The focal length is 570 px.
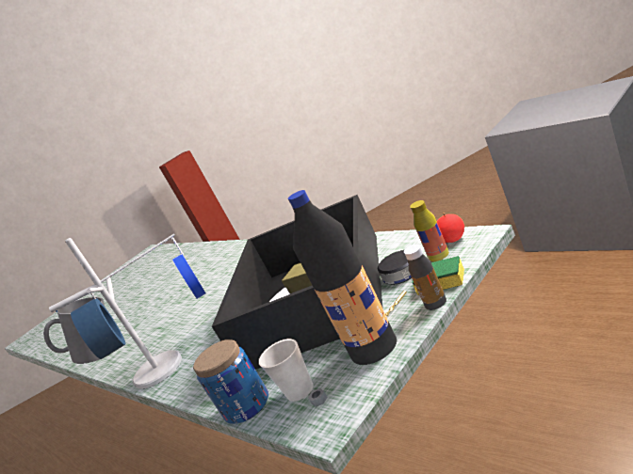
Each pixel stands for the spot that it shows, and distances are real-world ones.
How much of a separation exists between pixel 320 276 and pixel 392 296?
0.271 metres

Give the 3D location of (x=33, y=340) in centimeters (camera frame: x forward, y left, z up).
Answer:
(190.3, 91.7, -33.8)

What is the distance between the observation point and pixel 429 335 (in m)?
0.971

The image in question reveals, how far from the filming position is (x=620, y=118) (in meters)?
1.984

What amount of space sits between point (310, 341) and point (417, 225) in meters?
0.316

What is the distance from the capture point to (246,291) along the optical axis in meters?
1.284

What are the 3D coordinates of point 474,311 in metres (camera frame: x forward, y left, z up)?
(2.247, -0.624, -0.296)

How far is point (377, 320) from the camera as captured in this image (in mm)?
949

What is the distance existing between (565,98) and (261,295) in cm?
157.8

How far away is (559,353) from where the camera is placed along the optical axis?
183.9cm

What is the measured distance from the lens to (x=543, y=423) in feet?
5.335

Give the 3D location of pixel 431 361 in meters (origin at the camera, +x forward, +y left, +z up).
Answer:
(2.096, -0.424, -0.459)

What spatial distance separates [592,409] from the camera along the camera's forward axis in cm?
159.1

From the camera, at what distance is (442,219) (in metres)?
1.201

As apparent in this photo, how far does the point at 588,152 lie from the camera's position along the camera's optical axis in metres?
2.032

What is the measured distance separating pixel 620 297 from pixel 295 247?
1503 mm

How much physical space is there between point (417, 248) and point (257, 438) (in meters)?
0.414

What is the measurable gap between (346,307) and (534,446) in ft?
3.202
